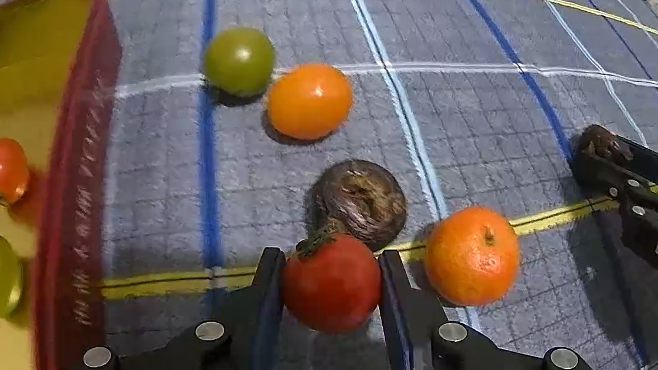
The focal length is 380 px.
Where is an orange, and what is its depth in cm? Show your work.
Pixel: (308, 102)
Opposite edges: (267, 102), (352, 102)
Size in pixels = 352 - 267 = 85 px
True size ≈ 3.8 cm
Depth = focal length · true size / size in pixels = 380 · 3.8 / 85 = 17.0 cm
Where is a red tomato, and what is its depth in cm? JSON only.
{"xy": [332, 279], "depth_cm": 9.7}
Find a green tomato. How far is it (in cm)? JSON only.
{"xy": [240, 55], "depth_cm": 16.7}
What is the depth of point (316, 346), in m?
0.13
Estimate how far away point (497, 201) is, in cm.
17.7
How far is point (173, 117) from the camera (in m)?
0.18
